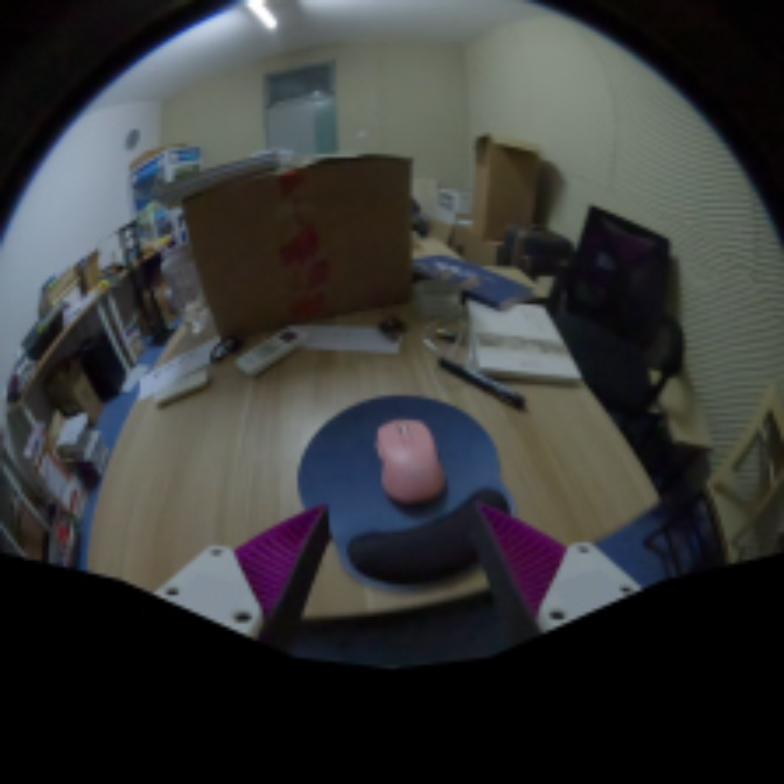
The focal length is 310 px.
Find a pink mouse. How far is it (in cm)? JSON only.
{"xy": [411, 470], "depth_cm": 29.1}
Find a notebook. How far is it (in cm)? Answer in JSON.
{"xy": [519, 341], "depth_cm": 49.6}
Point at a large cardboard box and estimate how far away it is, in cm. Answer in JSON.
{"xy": [330, 236], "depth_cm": 48.8}
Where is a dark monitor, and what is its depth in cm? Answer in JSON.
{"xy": [617, 274], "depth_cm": 99.1}
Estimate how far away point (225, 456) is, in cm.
35.0
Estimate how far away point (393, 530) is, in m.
0.278
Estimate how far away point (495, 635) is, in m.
0.615
